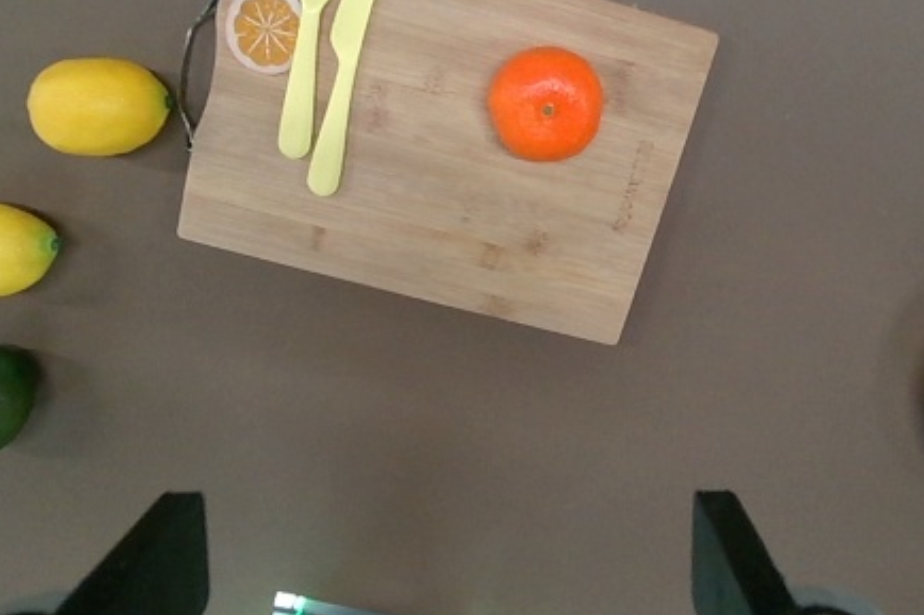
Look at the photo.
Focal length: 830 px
Query: What's the approach-axis offset to the orange @ <548, 90> from the fingertips? Round it. Tell me briefly.
Result: 0.35 m forward.
Query: What's the approach-axis offset to the cutting board @ <443, 220> from the fingertips? Round it. Tell me briefly.
Result: 0.43 m forward.
Query: Operator check: the orange @ <548, 90> left or right of TCP? Tell me briefly.
Result: From what I can see, right.
Query: how far sideways is the cutting board @ <443, 220> from the tool tip
Round it. Tell me briefly.
Result: Probably 0.03 m left.
